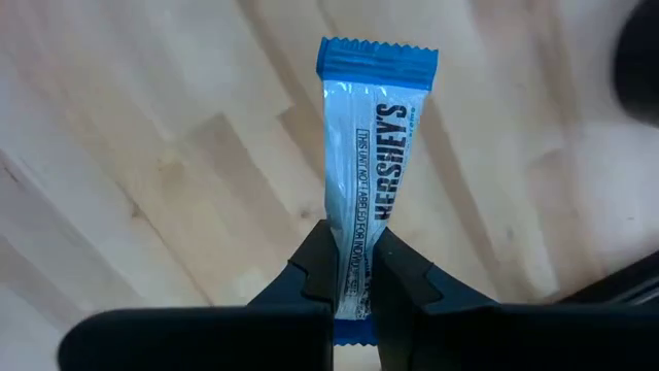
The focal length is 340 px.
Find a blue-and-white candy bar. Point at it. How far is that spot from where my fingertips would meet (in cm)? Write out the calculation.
Where the fingertips would meet: at (360, 240), depth: about 10.9 cm
Blue-and-white candy bar: at (372, 165), depth: about 8.6 cm
Ahead = object depth - fingertip depth = 8.6 - 10.9 = -2.3 cm
Right of the fingertips: about 0.1 cm
Down from the fingertips: about -2.3 cm
Total distance = sqrt(ahead^2 + right^2 + down^2) = sqrt((-2.3)^2 + 0.1^2 + (-2.3)^2) = 3.3 cm
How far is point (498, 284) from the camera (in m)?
0.30
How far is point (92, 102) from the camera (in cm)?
21.0
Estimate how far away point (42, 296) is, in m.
0.25
